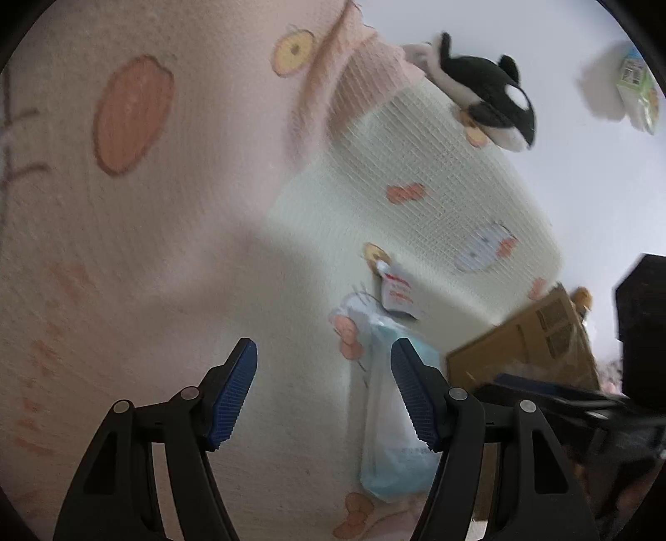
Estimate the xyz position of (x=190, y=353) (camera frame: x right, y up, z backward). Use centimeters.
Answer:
(-10.5, -5.8, -16.9)

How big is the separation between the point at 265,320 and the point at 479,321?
0.434 m

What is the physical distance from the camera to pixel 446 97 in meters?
0.258

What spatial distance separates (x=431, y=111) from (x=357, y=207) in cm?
18.1

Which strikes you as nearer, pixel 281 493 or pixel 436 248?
pixel 281 493

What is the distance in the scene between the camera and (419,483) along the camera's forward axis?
16.0 centimetres

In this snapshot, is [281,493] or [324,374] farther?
[324,374]

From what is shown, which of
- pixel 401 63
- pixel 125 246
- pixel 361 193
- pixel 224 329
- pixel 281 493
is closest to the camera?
pixel 125 246

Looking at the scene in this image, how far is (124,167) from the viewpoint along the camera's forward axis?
0.307ft

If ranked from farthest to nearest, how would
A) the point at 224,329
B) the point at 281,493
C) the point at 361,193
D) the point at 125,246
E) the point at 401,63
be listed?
the point at 361,193, the point at 401,63, the point at 224,329, the point at 281,493, the point at 125,246

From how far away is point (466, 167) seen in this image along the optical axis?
0.306m

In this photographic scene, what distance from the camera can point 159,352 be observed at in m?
0.154

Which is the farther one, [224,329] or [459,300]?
[459,300]

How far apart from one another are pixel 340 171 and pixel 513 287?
436 mm

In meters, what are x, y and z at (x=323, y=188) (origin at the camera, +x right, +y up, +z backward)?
(-0.006, 0.125, -0.348)

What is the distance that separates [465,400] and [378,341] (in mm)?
215

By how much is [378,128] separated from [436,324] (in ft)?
0.955

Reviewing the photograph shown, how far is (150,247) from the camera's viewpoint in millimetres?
148

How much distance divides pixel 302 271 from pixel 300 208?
0.320 ft

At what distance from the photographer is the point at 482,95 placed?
0.758 ft

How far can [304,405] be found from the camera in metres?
0.196

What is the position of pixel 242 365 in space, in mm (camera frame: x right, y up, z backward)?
(-35, -36, -97)

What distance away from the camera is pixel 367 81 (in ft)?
0.779
